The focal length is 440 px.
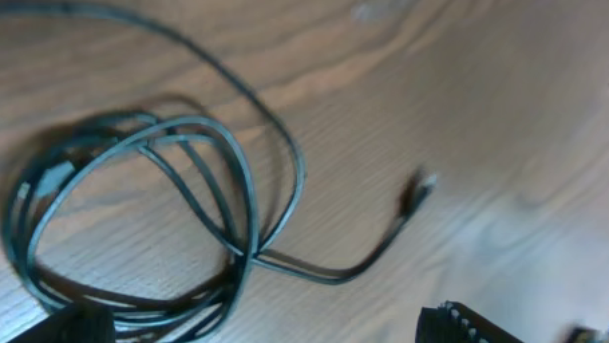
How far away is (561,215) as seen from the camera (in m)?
0.522

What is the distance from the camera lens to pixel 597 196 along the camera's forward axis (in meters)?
0.583

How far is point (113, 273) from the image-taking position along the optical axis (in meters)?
0.218

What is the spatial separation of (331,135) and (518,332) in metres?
0.318

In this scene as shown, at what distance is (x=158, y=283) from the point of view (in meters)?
0.233

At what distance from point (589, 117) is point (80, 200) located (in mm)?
595

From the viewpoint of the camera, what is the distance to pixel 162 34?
0.774 ft

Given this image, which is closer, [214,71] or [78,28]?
[78,28]

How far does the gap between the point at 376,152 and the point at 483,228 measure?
0.524 ft

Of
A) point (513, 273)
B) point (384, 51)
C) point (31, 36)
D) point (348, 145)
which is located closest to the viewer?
point (31, 36)

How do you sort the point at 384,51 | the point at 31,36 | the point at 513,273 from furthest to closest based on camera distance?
the point at 513,273 > the point at 384,51 > the point at 31,36

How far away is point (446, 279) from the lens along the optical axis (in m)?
0.391

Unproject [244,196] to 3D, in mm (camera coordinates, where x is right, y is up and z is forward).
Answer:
(-37, -15, 266)

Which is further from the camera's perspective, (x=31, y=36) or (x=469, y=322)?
(x=31, y=36)

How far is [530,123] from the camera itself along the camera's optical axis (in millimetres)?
481

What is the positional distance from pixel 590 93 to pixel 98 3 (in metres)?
0.586

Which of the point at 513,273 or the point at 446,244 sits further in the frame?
the point at 513,273

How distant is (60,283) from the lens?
20.3 cm

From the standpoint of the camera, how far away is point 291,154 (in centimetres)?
28.9

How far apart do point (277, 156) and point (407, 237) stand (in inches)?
5.55

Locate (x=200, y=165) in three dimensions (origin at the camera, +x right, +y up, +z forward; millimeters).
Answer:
(-61, 4, 249)

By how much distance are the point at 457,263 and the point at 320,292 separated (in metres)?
0.158

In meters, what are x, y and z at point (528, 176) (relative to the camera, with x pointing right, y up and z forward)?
(0.234, -0.005, 0.477)
